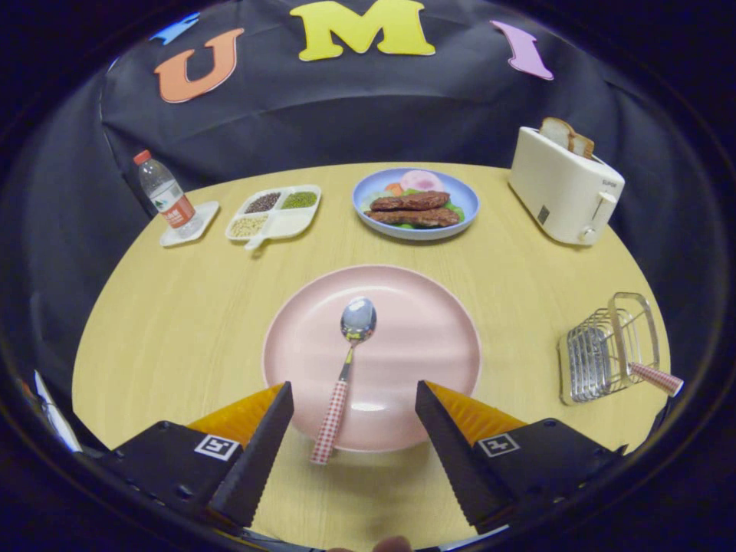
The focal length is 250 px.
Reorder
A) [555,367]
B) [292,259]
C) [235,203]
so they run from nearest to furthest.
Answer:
[555,367] < [292,259] < [235,203]

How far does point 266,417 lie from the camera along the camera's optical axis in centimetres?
9.2

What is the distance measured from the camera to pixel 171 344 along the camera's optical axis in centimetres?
22.8

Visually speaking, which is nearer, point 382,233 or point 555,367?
point 555,367

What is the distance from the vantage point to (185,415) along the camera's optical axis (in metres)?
0.16

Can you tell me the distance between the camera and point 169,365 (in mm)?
206

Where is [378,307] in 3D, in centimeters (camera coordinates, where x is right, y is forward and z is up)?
(1.1, 25.7, -3.7)

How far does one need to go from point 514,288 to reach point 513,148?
60.5cm

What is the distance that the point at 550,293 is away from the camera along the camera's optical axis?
0.26 m

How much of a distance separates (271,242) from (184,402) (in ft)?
0.94

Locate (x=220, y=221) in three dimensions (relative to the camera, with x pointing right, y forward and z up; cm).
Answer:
(-29.0, 41.3, 12.4)

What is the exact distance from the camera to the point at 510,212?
1.240 ft

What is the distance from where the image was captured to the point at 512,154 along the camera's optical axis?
572mm

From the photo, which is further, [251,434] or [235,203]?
[235,203]

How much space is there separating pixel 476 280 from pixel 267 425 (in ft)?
0.91

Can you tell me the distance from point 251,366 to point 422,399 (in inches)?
6.93

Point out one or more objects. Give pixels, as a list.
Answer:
- water bottle [165,195]
- checked handle [656,378]

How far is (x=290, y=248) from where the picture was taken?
1.120 feet
